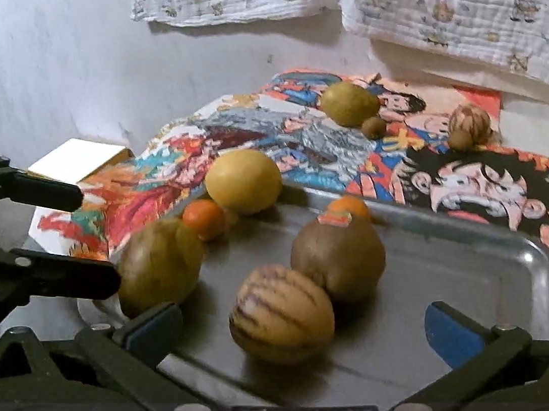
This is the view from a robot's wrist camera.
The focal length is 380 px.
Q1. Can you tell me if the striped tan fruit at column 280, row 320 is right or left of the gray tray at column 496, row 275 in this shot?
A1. left

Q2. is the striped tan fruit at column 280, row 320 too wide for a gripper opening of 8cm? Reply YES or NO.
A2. NO

